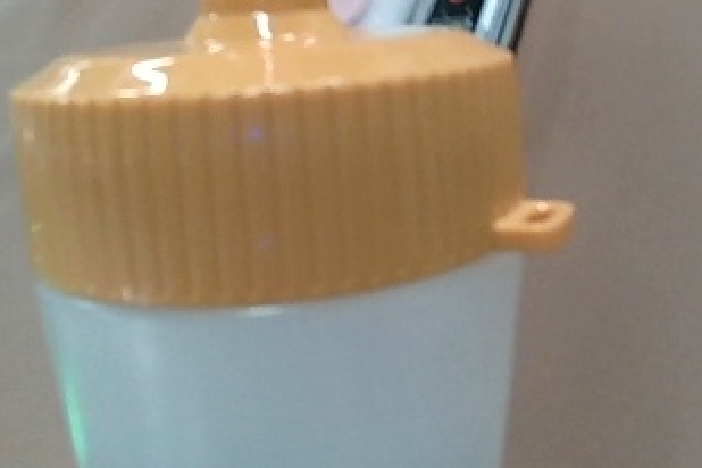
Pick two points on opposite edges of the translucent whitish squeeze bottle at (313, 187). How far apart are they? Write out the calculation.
Physical span ≈ 5.3 cm
Edges: (29, 239), (519, 150)
Apparent span = √((519 - 29)² + (239 - 150)²) = 498 px
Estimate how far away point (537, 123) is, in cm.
42.3
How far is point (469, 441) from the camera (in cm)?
14.7
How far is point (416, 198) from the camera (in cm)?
8.7
